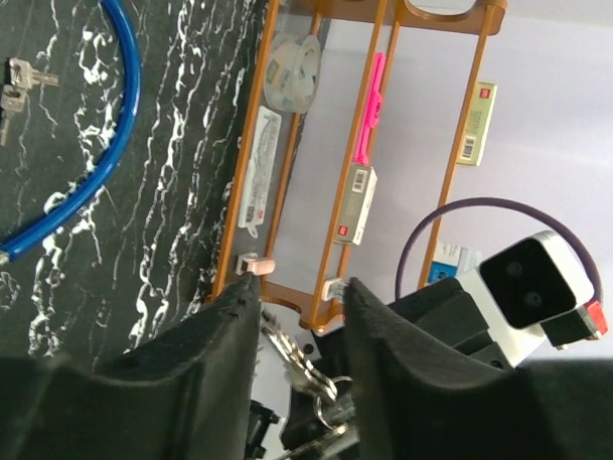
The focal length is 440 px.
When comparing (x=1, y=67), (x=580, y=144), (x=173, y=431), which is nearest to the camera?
(x=173, y=431)

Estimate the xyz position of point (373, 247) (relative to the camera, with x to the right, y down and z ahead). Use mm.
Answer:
(134, 34, 866)

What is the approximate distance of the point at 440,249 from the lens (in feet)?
2.074

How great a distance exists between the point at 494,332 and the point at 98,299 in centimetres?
35.9

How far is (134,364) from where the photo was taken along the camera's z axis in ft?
0.239

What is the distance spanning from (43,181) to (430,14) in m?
0.566

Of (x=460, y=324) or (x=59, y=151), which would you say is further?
(x=59, y=151)

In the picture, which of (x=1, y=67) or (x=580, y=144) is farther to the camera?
(x=580, y=144)

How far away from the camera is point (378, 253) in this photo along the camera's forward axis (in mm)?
863

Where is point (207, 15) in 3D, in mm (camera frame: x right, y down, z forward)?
(-110, -238, 481)

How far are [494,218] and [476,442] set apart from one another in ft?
2.725

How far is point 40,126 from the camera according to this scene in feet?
1.050

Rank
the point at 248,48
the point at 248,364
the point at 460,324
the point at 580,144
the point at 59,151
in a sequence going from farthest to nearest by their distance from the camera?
the point at 580,144 → the point at 248,48 → the point at 59,151 → the point at 460,324 → the point at 248,364

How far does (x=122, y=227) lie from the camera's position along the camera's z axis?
431 millimetres

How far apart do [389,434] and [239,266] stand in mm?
597

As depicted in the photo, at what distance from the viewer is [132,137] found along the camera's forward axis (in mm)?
414

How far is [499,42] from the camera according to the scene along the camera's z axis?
0.814 metres

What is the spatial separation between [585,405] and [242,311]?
9.2 centimetres

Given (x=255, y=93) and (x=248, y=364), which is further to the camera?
(x=255, y=93)

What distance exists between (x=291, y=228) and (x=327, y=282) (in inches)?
10.94

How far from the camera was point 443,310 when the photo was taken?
0.217 meters

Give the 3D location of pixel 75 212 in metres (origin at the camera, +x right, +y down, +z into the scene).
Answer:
(-0.198, -0.015, 0.371)

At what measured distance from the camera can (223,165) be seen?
1.954 ft
